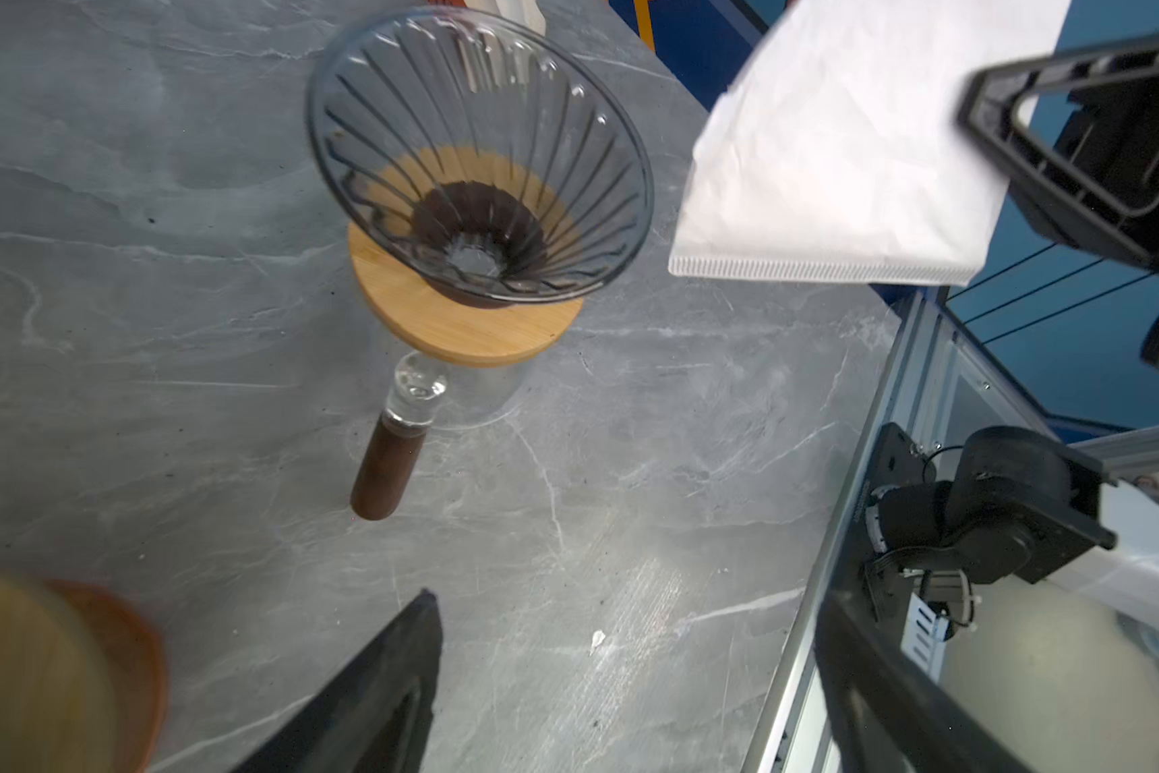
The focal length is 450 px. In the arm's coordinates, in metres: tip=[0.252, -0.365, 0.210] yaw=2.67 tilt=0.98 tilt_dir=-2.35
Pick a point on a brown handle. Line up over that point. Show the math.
Brown handle: at (393, 450)
Going straight down, the gripper lands at: (480, 605)
Error right in the picture ≈ -0.055 m
Error up in the picture ≈ 0.057 m
Picture right, in the arm's axes = (cos(yaw), sin(yaw)) = (cos(2.67), sin(2.67)) = (-0.891, 0.454)
Picture up, in the arm's axes = (-sin(yaw), cos(yaw)) = (-0.454, -0.891)
Move = error right * picture right + error up * picture up = -0.055 * (-0.891, 0.454) + 0.057 * (-0.454, -0.891) = (0.023, -0.076) m
New position = tip + move = (0.252, -0.365) + (0.023, -0.076) = (0.275, -0.441) m
Distance to move = sqrt(0.023^2 + (-0.076)^2) = 0.079 m
Lined up already (within 0.02 m)? 0.079 >= 0.02, so no
